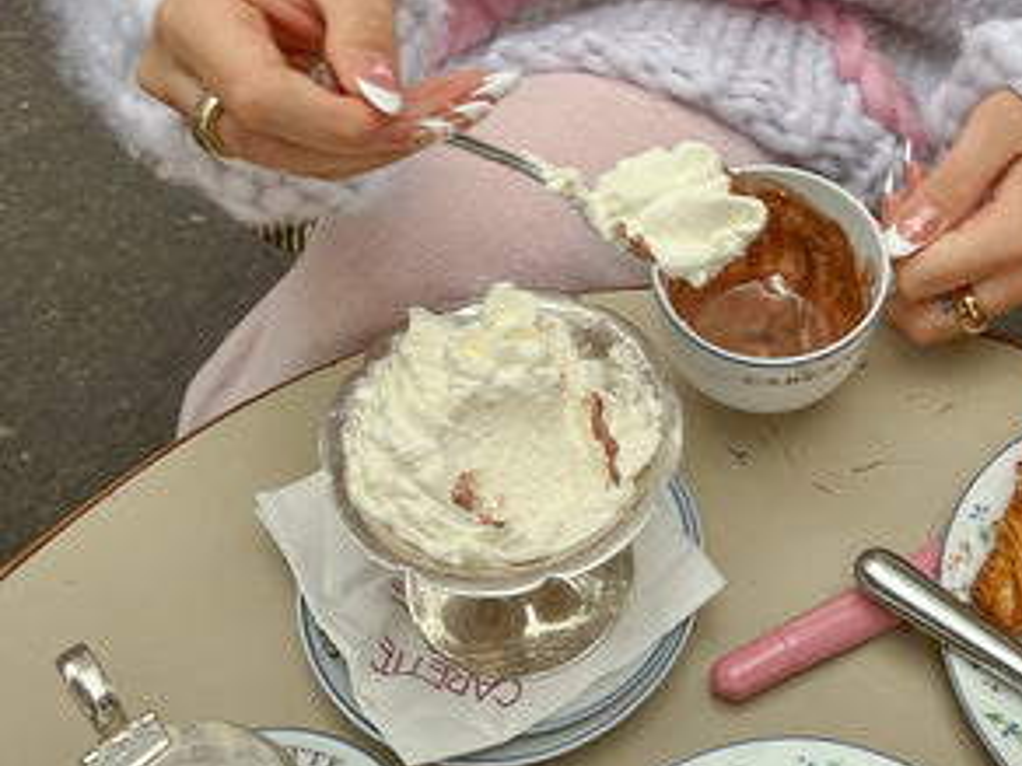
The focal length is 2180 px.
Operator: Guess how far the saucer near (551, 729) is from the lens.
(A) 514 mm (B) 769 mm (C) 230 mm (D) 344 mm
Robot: B
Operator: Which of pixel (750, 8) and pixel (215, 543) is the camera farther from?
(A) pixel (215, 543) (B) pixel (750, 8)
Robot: B
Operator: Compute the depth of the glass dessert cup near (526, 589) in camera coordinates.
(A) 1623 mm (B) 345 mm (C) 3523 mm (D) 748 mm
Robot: D
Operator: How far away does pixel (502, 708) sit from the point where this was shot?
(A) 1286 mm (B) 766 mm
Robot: B
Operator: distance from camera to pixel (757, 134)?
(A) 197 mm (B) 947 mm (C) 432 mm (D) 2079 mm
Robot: B
